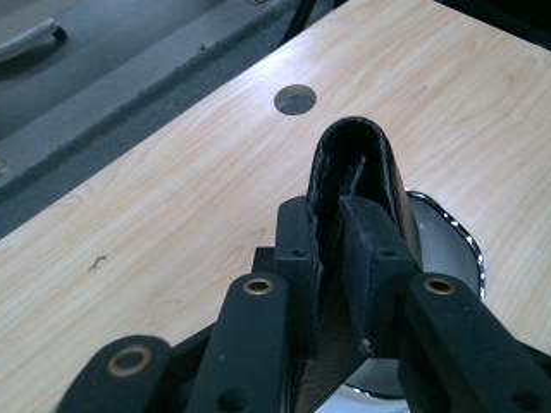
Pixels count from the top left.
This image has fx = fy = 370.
Estimate depth: point (166, 54). (Unit: cm)
148.1
Quick check: how far is point (80, 207) from point (102, 186) (cm)?
3.1
Checking: how far is point (284, 117) from my camera right now (cm)?
42.2
Measure the straight-line distance from point (458, 393) to point (284, 117). (Unit: cm)
39.2
Is the camera closer to point (396, 21) than to point (458, 393)? Return a boolean.
false
What is the true 3D distance from point (396, 21) to point (166, 54) (cm)?
121.4
Distance of point (297, 190) from camera < 20 cm? Return a boolean.
false
